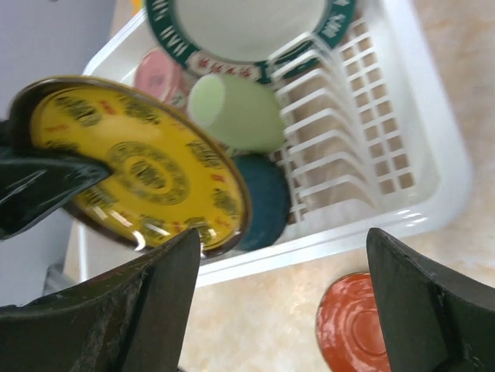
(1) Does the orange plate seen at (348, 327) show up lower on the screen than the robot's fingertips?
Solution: yes
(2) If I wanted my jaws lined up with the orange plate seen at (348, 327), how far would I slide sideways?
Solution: 0.06 m right
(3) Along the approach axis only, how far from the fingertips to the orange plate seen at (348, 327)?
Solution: approx. 0.03 m
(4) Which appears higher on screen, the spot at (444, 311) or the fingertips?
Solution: the fingertips
